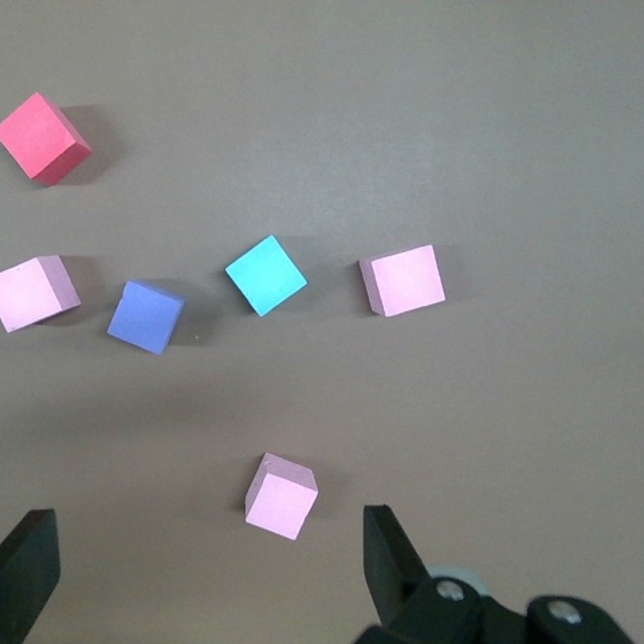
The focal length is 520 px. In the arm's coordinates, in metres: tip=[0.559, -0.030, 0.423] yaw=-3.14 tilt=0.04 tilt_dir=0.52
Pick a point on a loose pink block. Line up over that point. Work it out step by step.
Loose pink block: at (283, 497)
Where the gripper would land: (245, 325)
Gap right in the picture: about 0.041 m
Gap up in the picture: about -0.176 m
Picture right, in the arm's axes = (cos(yaw), sin(yaw)) = (cos(-3.14), sin(-3.14)) = (-1.000, -0.002)
Picture up, in the arm's axes = (-sin(yaw), cos(yaw)) = (0.002, -1.000)
Move = gap right * picture right + gap up * picture up = 0.041 * (-1.000, -0.002) + (-0.176) * (0.002, -1.000) = (-0.041, 0.176) m
New position = tip + move = (0.559, -0.030) + (-0.041, 0.176) = (0.518, 0.146) m
Length of the move = sqrt((-0.041)^2 + 0.176^2) = 0.181 m
Lined up before moving (within 0.02 m)? 0.181 >= 0.02, so no
